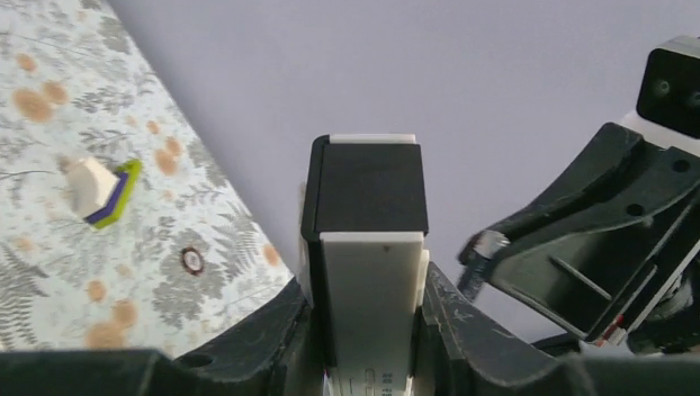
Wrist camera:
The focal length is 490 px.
Calculate the distance from pixel [665, 105] to pixel [517, 30]. (Unit: millimeters)
477 millimetres
Which is closer to where the photo was taken from, pixel [517, 30] or pixel [97, 342]?
pixel [97, 342]
the depth at pixel [292, 371], in millimeters?
71 millimetres
If I'm looking through this camera, how far away is pixel [293, 295], in millimeters?
107 millimetres
Say whether pixel [665, 105] sits closer to the lens than pixel [577, 123] does. Answer yes or no.
yes
Where along the depth axis is pixel [403, 81], counting from the camera, in millimeters?
736 millimetres
How distant is pixel [403, 81] from pixel [293, 295], in millimeters?
666 millimetres
